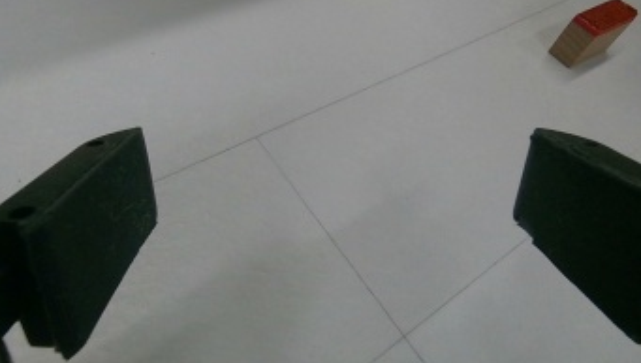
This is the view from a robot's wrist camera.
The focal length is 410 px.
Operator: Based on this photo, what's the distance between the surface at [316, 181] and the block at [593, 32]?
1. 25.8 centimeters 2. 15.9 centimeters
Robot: 2
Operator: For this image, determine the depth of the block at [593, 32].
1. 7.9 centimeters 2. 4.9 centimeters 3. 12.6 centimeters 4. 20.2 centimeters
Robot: 4
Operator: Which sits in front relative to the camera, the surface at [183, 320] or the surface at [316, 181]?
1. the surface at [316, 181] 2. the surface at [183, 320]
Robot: 2
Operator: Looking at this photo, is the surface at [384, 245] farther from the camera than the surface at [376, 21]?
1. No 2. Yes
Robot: 1
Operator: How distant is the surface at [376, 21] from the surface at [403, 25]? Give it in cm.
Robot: 1.4 centimeters
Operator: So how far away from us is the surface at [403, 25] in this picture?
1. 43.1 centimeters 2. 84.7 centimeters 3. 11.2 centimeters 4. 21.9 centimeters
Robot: 4
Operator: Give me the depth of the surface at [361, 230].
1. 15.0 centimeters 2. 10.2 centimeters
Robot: 1
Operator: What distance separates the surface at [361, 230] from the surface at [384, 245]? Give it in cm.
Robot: 1.0 centimeters
